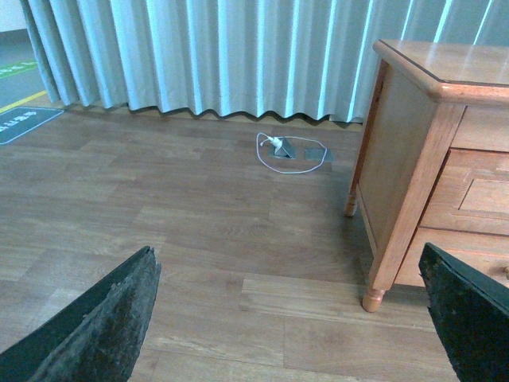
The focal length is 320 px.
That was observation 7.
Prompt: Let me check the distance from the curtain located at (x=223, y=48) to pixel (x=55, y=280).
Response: 1.18 m.

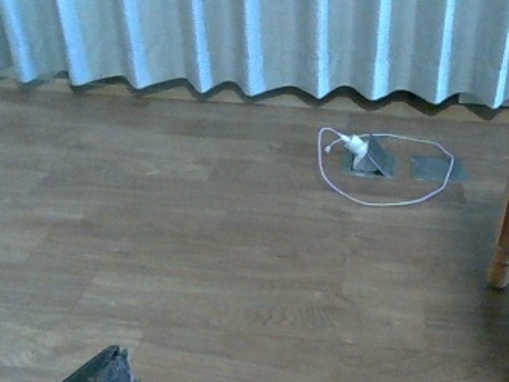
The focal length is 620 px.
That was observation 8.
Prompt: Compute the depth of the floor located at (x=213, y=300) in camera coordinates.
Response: 0.98 m.

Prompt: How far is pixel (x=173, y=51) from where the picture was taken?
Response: 1.72 m.

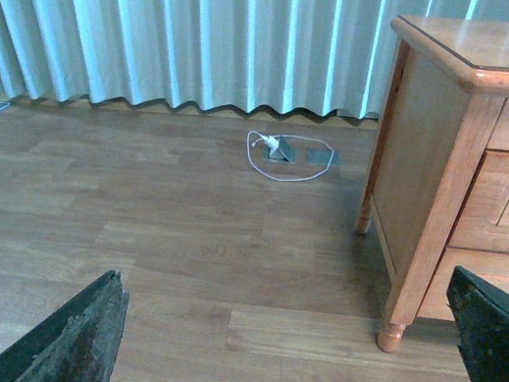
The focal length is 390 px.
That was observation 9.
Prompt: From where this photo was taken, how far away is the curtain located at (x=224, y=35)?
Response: 1.54 m.

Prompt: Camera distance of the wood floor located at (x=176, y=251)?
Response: 0.94 m.

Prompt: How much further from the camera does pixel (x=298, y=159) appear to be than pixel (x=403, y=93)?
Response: 0.65 m.

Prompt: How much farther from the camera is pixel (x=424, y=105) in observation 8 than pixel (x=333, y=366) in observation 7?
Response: 1.07 m.

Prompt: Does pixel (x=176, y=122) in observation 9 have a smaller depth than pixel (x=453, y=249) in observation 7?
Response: No.

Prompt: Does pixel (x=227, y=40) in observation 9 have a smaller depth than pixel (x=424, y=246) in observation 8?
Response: No.

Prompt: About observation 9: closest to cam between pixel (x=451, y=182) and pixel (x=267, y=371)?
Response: Pixel (x=451, y=182).

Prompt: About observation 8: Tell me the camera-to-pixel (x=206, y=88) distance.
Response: 1.71 m.

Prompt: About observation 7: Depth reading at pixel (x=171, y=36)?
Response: 1.49 m.

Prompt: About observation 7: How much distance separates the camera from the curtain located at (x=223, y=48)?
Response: 1.47 m.

